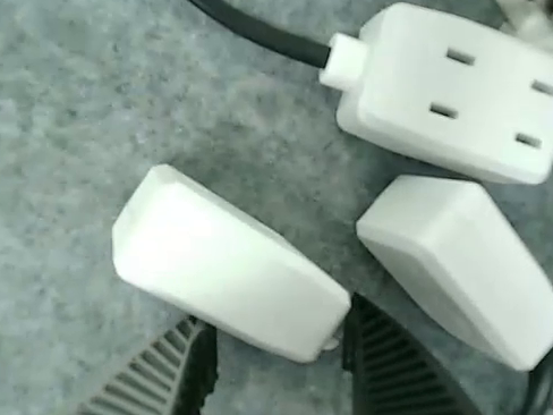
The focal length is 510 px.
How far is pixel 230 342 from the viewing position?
0.438 feet

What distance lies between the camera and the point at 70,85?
114 millimetres

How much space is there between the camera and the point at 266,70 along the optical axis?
124mm

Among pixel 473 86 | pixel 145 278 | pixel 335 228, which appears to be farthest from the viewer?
pixel 335 228

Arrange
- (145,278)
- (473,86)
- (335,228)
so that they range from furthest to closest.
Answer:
(335,228)
(473,86)
(145,278)

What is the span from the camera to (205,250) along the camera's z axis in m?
0.095

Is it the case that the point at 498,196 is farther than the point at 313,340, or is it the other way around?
the point at 498,196

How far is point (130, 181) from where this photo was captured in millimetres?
120

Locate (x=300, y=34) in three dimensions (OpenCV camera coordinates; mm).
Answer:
(6, -42, 125)

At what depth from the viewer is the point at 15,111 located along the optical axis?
0.112 meters

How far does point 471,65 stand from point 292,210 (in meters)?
0.053

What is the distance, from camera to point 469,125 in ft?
0.382

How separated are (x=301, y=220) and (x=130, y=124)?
0.159 ft

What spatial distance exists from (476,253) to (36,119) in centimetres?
10.2

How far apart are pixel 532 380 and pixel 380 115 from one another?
9.9cm

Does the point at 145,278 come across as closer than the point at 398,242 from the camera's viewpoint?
Yes

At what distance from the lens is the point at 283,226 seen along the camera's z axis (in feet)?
0.432

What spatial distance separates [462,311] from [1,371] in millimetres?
110

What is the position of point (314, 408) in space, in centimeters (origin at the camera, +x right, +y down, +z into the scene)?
(1.1, 5.7, 14.3)

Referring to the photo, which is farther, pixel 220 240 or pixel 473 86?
pixel 473 86

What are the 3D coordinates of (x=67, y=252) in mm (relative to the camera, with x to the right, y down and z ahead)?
(-49, 11, 119)

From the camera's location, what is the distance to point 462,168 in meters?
0.123

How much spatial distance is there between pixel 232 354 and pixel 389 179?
6.2 cm
